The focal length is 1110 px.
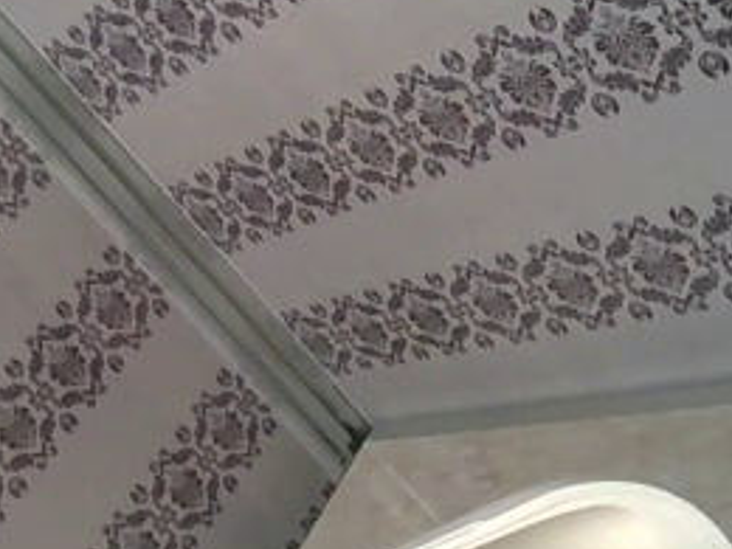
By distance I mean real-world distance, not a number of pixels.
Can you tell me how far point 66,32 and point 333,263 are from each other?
0.806ft

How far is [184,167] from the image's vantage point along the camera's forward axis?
2.589ft

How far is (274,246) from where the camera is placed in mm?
806

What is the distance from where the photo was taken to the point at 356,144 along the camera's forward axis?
0.695 meters

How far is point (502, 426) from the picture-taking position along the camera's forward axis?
0.775 metres

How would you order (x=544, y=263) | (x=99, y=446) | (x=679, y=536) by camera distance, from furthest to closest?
(x=99, y=446) → (x=544, y=263) → (x=679, y=536)

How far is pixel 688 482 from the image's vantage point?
613 millimetres

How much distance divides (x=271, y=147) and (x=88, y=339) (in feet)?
0.655

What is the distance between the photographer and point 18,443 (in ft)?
2.419

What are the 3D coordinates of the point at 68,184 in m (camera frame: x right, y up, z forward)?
(-0.220, 0.067, 0.801)

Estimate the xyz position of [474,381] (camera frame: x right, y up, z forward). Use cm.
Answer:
(7.3, -7.6, 80.6)

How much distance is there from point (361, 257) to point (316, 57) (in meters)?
0.161

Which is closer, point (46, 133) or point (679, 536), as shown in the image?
point (679, 536)

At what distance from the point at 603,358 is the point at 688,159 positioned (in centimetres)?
17.3

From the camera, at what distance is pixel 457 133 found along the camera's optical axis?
0.651 m

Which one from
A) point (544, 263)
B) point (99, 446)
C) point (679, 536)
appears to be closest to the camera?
point (679, 536)

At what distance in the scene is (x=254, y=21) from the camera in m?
0.658

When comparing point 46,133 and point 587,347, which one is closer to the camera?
point 587,347

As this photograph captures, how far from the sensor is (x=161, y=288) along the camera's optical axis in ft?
2.755

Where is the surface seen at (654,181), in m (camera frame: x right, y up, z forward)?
(0.148, 0.048, 0.613)

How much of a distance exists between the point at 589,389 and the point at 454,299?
0.102 m

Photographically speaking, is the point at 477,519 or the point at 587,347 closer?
the point at 477,519

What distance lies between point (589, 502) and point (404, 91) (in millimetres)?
563
